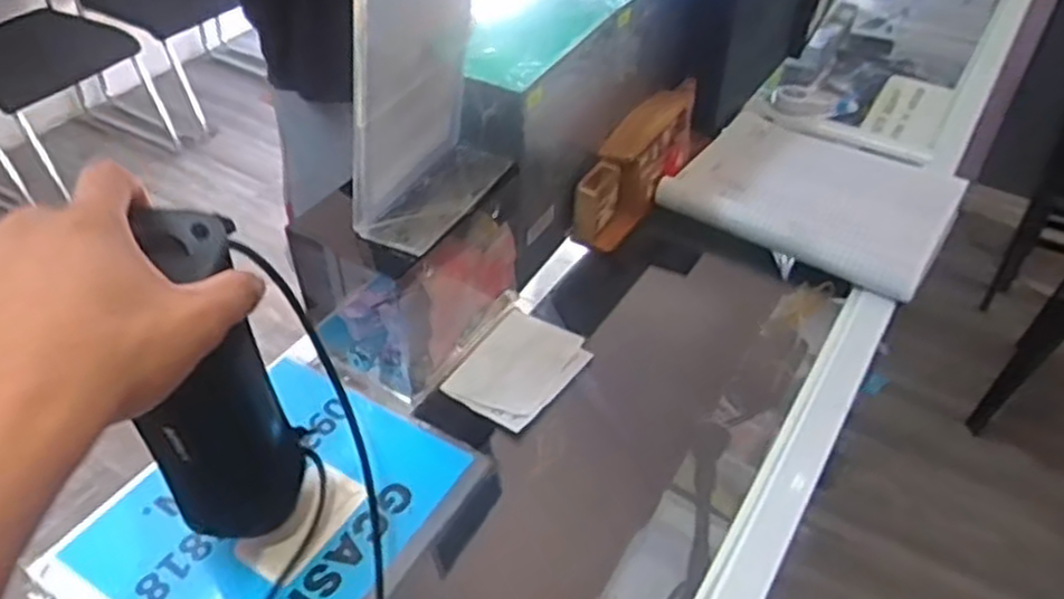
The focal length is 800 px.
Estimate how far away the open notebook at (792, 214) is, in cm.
84.7
